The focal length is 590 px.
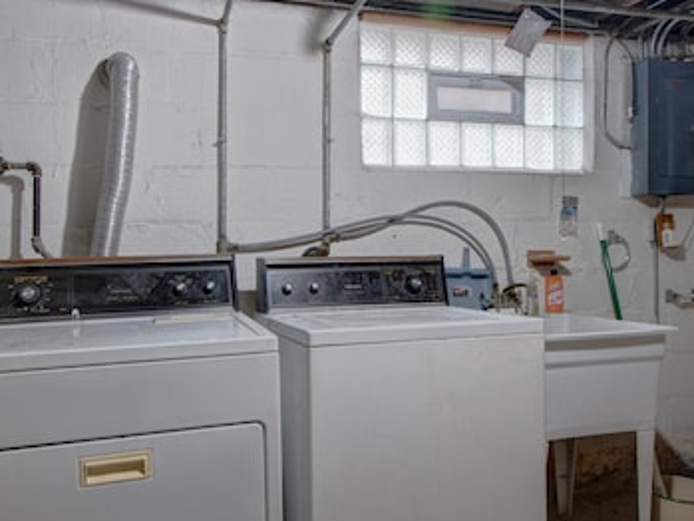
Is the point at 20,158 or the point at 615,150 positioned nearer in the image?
the point at 20,158

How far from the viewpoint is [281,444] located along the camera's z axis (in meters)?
1.54

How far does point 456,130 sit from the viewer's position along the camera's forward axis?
2.64 m

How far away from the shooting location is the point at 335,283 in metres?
2.08

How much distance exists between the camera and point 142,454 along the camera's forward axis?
4.29ft

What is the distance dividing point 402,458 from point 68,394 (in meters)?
0.82

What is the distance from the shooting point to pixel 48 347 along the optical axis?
51.3 inches

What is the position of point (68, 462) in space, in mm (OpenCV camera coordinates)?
(-591, 425, 1255)

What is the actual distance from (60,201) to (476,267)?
5.60 feet

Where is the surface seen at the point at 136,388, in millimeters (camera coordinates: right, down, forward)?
(-465, 280, 1301)

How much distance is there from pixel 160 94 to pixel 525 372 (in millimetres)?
1609

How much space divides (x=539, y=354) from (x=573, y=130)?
153cm

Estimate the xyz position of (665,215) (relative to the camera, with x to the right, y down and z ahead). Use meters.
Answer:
(1.54, -0.22, 2.92)

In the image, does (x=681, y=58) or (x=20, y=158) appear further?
(x=681, y=58)

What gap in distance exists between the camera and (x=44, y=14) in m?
2.05

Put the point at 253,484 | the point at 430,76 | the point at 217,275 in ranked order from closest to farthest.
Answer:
the point at 253,484 → the point at 217,275 → the point at 430,76

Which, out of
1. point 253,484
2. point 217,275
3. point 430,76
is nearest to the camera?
point 253,484

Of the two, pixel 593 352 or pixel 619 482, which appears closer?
pixel 593 352

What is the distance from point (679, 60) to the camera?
2844 millimetres

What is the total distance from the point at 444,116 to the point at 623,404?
1.35 m

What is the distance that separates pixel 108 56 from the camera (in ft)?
6.94

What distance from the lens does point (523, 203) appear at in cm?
270

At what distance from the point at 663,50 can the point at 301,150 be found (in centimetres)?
188
